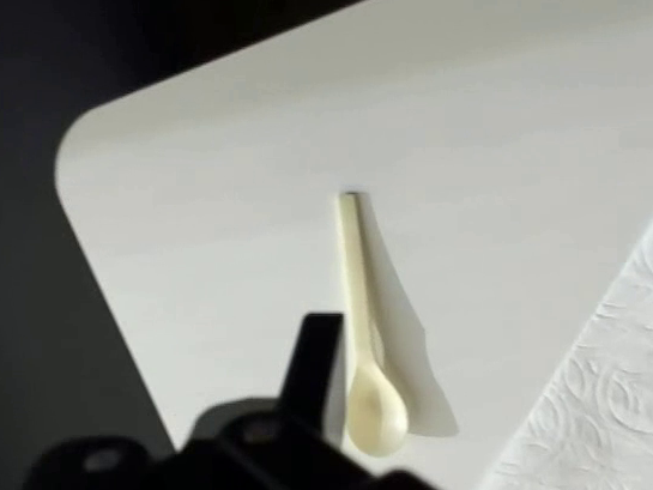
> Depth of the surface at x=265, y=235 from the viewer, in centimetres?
around 46.9 centimetres
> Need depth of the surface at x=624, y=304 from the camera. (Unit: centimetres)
around 43.1 centimetres
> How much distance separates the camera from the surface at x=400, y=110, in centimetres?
around 43.3 centimetres
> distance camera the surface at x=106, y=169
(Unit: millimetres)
around 480 millimetres
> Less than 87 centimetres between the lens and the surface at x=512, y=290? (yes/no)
yes
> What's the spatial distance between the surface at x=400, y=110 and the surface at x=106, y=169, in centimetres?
around 16.2 centimetres
